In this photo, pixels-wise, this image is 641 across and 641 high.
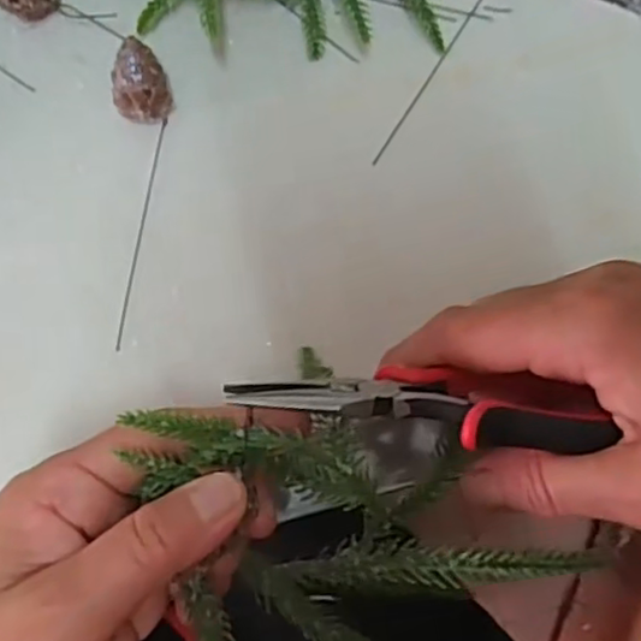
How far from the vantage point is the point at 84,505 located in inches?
8.74

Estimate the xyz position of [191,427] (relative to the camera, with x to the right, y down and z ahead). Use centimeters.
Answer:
(-3.8, 3.1, 22.8)

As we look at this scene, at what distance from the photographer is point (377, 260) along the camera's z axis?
320mm

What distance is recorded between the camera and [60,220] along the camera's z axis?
1.033 feet

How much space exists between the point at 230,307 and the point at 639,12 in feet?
0.728

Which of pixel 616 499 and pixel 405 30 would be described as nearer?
pixel 616 499

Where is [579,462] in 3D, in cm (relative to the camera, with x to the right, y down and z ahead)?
(7.0, 3.8, 21.6)

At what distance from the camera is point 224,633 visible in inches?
8.90

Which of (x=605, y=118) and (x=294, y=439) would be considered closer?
(x=294, y=439)

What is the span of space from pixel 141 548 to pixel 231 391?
0.173ft

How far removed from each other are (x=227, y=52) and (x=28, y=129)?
0.092 m

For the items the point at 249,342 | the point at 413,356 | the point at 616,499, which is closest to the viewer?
the point at 616,499

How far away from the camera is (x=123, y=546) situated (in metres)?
0.202

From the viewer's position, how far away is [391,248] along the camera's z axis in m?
0.320

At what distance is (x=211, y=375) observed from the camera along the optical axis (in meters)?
0.309

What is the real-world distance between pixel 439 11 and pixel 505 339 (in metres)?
0.181

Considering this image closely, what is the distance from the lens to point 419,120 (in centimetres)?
33.5

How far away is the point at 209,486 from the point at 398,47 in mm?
218

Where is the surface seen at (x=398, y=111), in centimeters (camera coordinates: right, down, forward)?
(3.3, -8.9, 33.6)

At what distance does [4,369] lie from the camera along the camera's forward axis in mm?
298

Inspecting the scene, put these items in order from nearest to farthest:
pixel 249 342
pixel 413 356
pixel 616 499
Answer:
1. pixel 616 499
2. pixel 413 356
3. pixel 249 342

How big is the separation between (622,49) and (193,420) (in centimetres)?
25.4
